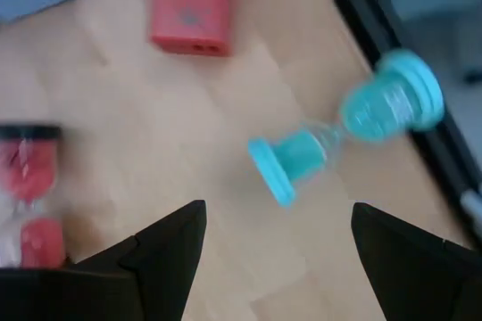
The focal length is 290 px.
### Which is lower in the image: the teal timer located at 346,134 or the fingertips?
The fingertips.

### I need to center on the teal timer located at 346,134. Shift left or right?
Right.

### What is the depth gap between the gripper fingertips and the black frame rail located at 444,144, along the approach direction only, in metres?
0.076 m.

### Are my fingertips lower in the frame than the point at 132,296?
No.

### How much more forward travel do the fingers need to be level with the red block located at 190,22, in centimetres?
7.7 cm.

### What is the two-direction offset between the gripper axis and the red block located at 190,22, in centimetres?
Left by 4.3 cm and up by 7.4 cm.

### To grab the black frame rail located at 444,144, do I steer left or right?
Right.

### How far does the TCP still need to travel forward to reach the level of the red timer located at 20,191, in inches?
2.2 in.

